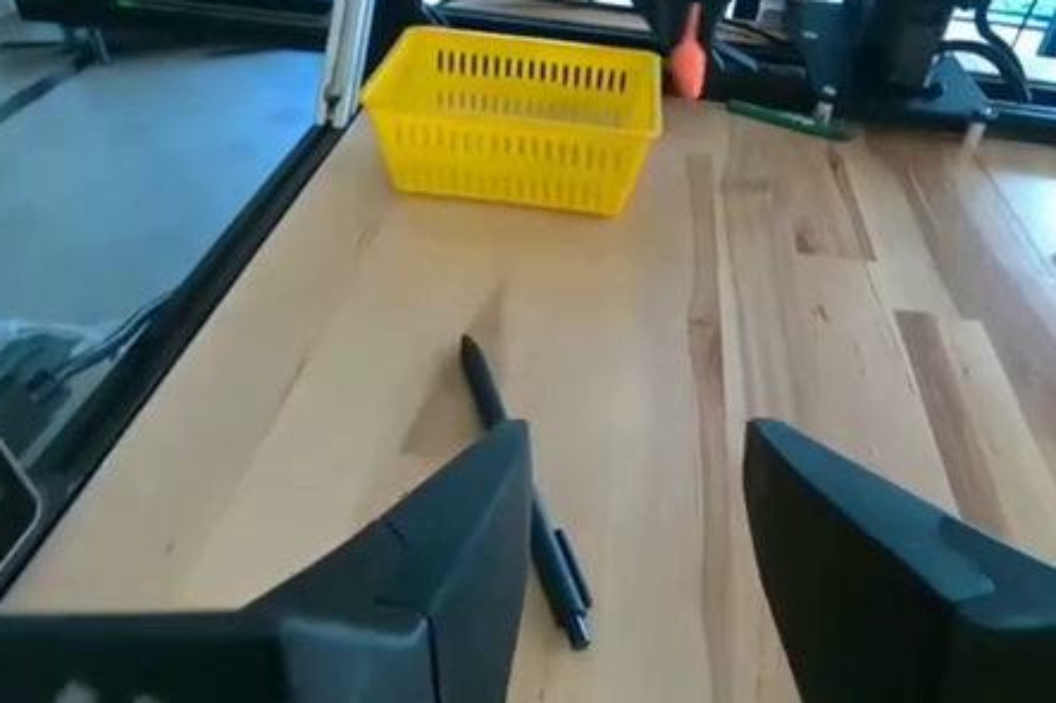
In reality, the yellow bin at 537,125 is 14.7 cm wide.
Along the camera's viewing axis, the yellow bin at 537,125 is 38.5 cm out.
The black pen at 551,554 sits 25.5 cm from the camera.
